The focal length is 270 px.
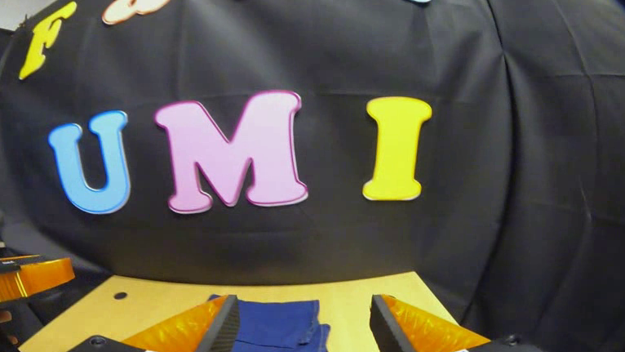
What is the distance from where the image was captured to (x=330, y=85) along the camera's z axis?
2.124 ft

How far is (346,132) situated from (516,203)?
55.9cm

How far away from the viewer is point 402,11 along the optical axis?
1.954ft

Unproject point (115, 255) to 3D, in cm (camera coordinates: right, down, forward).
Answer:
(-73.9, 33.1, 73.5)

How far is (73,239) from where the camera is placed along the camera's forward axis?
706mm

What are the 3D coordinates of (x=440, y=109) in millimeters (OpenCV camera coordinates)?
(365, -218, 661)

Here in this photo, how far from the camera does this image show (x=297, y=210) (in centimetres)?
70.7

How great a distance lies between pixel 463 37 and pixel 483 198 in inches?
22.11

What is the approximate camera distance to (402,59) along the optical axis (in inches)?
24.86

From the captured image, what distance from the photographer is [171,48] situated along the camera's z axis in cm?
58.8

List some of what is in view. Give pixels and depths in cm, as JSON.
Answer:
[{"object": "jeans", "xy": [281, 349], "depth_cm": 46.0}]

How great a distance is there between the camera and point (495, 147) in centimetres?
64.1

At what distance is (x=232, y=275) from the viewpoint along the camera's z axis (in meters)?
0.761

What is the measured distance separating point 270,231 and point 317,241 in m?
0.140

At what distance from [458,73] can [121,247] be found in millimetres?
1292

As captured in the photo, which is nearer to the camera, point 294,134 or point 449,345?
point 449,345

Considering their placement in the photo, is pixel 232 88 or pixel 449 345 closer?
pixel 449 345
